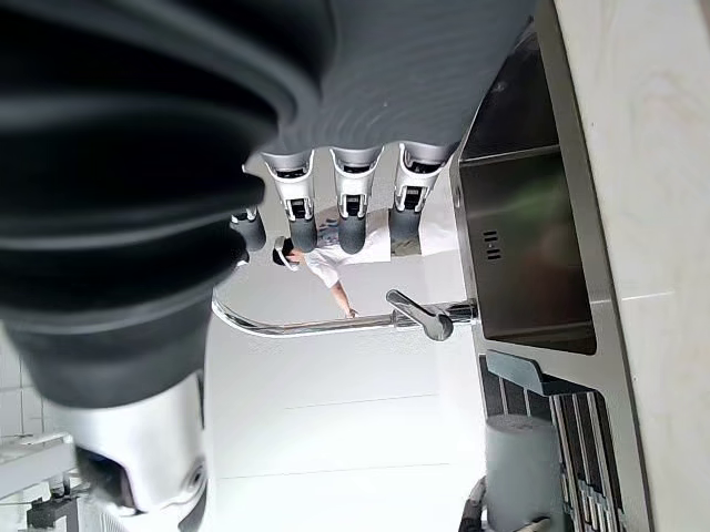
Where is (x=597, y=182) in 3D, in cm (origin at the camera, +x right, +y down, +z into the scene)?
(17.3, -6.7, 23.3)

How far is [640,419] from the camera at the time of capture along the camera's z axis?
214 millimetres

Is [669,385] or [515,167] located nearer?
[669,385]

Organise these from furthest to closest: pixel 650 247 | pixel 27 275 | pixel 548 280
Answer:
pixel 548 280, pixel 650 247, pixel 27 275

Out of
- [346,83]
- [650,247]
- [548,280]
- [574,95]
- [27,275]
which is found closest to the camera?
[27,275]

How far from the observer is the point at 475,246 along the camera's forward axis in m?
0.516

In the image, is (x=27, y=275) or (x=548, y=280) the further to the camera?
(x=548, y=280)

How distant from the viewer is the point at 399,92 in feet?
0.250

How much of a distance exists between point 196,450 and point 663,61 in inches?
10.40

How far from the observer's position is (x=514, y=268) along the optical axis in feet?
1.678

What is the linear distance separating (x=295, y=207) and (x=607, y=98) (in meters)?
0.209

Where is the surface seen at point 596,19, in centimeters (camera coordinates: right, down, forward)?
(16.4, -16.8, 21.9)

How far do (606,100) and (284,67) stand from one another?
0.252 meters

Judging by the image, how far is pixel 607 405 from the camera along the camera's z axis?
0.242 metres

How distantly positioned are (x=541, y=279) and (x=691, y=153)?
367 mm

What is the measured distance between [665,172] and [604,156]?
0.052 meters

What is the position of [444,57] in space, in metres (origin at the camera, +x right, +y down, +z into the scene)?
(0.021, -0.045, 0.069)

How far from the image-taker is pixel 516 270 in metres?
0.511

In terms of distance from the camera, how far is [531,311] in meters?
0.501

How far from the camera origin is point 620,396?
227mm

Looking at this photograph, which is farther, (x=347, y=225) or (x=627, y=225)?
(x=627, y=225)

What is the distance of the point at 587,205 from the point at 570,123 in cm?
6.1

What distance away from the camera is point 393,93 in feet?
0.250
